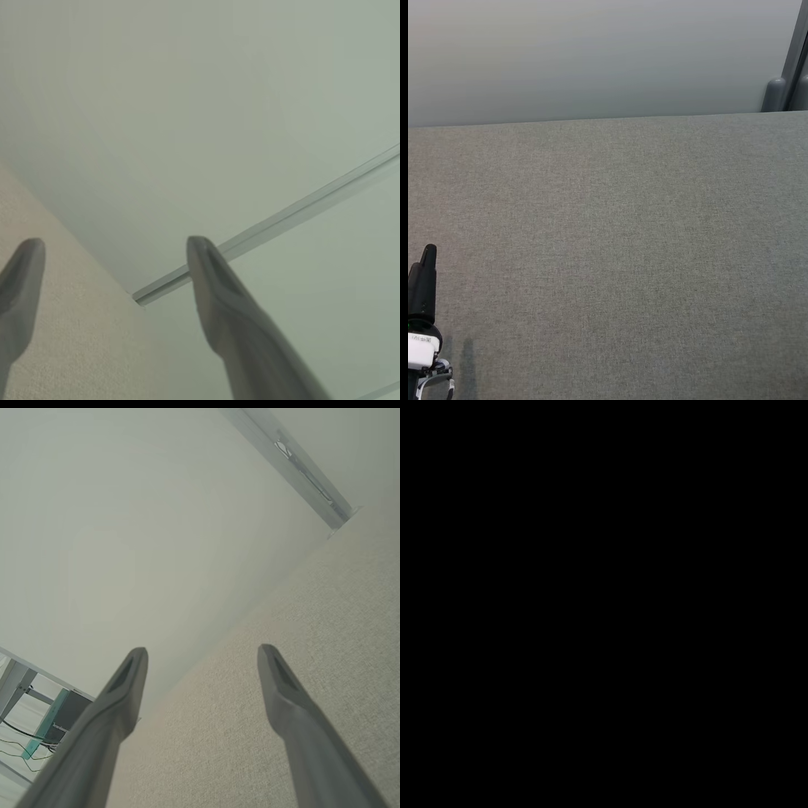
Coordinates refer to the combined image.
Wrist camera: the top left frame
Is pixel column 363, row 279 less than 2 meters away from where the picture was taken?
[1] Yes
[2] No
1

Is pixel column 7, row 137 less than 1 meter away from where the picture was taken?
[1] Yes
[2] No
1

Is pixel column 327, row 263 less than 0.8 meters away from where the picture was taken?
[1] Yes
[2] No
2

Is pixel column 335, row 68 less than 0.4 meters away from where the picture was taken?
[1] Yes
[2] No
2

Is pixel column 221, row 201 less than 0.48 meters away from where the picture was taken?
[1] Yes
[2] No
2

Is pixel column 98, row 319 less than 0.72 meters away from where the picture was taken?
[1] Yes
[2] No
1

